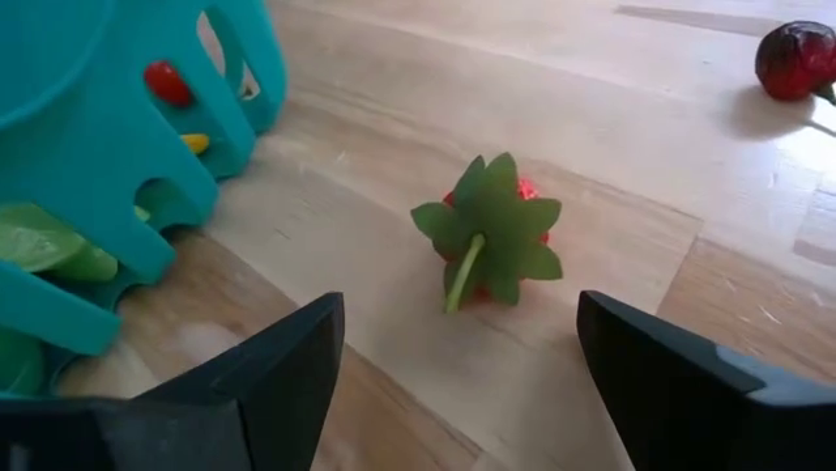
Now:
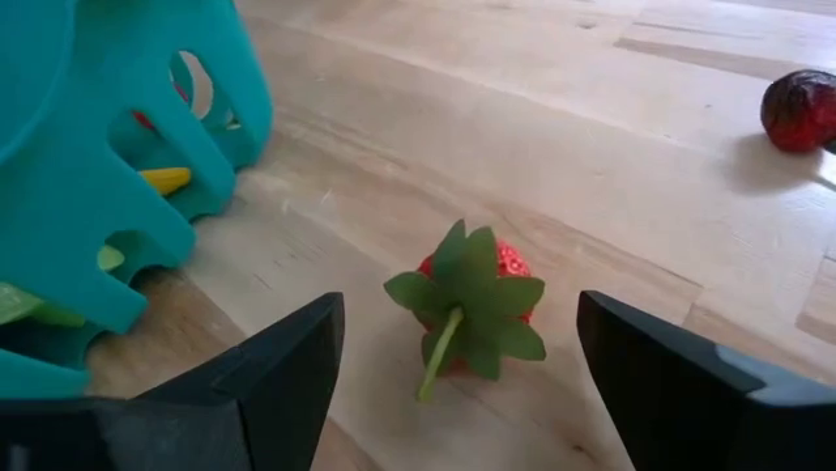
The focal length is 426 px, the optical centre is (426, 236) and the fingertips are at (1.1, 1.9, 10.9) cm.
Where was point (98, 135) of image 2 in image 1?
[134, 83]
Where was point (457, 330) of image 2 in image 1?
[479, 254]
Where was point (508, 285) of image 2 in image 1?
[527, 209]
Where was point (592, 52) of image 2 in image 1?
[593, 19]
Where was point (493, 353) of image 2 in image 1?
[512, 278]
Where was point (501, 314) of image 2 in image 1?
[520, 238]
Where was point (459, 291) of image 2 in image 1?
[480, 219]
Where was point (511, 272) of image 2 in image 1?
[528, 200]
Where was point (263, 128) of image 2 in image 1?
[278, 94]
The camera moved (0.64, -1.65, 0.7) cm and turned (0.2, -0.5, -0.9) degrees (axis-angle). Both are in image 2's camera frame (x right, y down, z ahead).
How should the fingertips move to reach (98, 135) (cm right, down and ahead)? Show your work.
Match in image 1: (134, 83)
Lens distortion: small
Corrected for the turn = (134, 83) rotated by (-0.2, 0.5, 0.9) degrees = (142, 81)
Disparity in y = 81 − 135 = -54 px
Pixels from centre = 81 − 236 = -155 px
Depth = (focal length × move down − pixels from centre × move ahead) ÷ disparity = (426 × (-1.65) − (-155) × 0.7) ÷ (-54) = (-702.9 − (-108.5)) ÷ (-54) = -594.4 ÷ (-54) = 11.0 cm
Right of the camera = (x − centre x) × depth ÷ focal length = (98 − 426) × 11.0 ÷ 426 = -8.5 cm
Down from the camera = (y − centre y) × depth ÷ focal length = (135 − 236) × 11.0 ÷ 426 = -2.6 cm
From the fingertips = (right, down, depth) − fingertips = (-8.5, -2.6, 11.0) − (1.1, 1.9, 10.9) = (-9.6, -4.5, 0.1) cm
Would closing now pinch that exact spot? no
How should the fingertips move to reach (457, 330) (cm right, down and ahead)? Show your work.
Match in image 1: (479, 254)
Lens distortion: small
Corrected for the turn = (479, 254) rotated by (-0.2, 0.5, 0.9) degrees = (482, 256)
Disparity in y = 256 − 330 = -74 px
Pixels from centre = 256 − 236 = 20 px
Depth = (focal length × move down − pixels from centre × move ahead) ÷ disparity = (426 × (-1.65) − 20 × 0.7) ÷ (-74) = (-702.9 − 14) ÷ (-74) = -716.9 ÷ (-74) = 9.7 cm
Right of the camera = (x − centre x) × depth ÷ focal length = (457 − 426) × 9.7 ÷ 426 = 0.7 cm
Down from the camera = (y − centre y) × depth ÷ focal length = (330 − 236) × 9.7 ÷ 426 = 2.1 cm
From the fingertips = (right, down, depth) − fingertips = (0.7, 2.1, 9.7) − (1.1, 1.9, 10.9) = (-0.4, 0.2, -1.2) cm
Would closing now pinch that exact spot? yes
